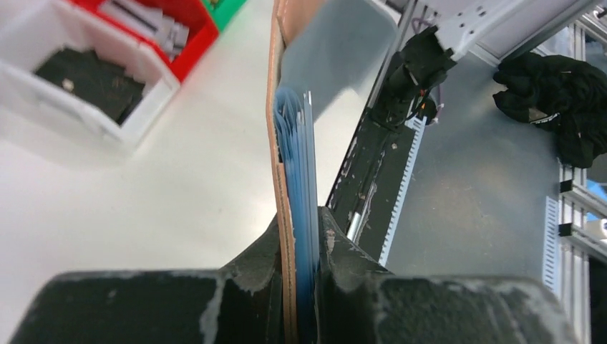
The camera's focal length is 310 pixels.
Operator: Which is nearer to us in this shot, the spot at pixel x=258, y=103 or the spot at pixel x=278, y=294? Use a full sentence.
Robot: Between the spot at pixel x=258, y=103 and the spot at pixel x=278, y=294, the lens is nearest to the spot at pixel x=278, y=294.
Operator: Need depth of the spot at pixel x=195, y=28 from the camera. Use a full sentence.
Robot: The estimated depth of the spot at pixel x=195, y=28 from the camera is 19.7 in.
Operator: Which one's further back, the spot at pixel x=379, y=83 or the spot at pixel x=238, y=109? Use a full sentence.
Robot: Checking the spot at pixel x=379, y=83 against the spot at pixel x=238, y=109, the farther from the camera turns out to be the spot at pixel x=379, y=83.
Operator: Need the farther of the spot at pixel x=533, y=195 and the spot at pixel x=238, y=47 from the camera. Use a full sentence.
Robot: Depth comparison of the spot at pixel x=533, y=195 and the spot at pixel x=238, y=47: the farther is the spot at pixel x=533, y=195.
